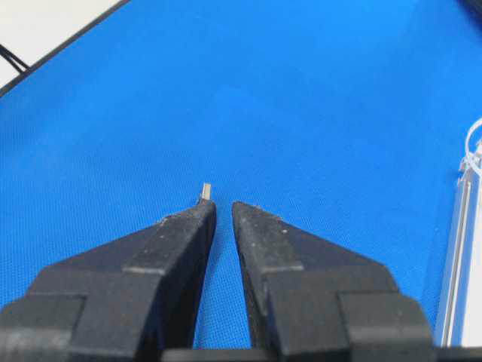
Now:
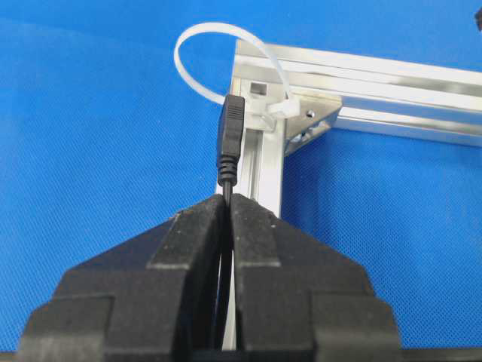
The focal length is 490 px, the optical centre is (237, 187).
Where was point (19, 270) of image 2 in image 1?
hidden
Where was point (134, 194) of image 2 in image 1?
[389, 213]
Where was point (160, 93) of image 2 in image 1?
[413, 146]
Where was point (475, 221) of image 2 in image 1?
out of view
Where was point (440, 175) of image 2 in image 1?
out of view
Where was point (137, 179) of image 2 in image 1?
[392, 203]
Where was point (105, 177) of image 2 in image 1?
[367, 193]
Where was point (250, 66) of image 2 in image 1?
out of view
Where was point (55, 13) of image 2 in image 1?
[334, 62]
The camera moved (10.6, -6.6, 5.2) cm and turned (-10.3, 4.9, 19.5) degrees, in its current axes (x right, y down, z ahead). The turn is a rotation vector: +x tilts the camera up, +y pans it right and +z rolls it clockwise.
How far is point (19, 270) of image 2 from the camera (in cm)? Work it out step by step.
Match in image 1: hidden, so can't triangulate
Depth by eye ≈ 21.6 cm
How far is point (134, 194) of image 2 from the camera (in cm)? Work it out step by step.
Match in image 1: (389, 213)
Lens distortion: small
Without the rotation = (389, 213) rotated by (10.3, -4.9, -19.5) degrees = (332, 81)
Shift in x = 332 - 134 = 198 px
Pixels from centre = 332 - 237 = 95 px
Depth = (focal length · move right - pixels from centre · move ahead) / shift = (490 · 10.6 - 95 · 5.2) / 198 = (5194 - 494) / 198 = 4700 / 198 = 23.7 cm
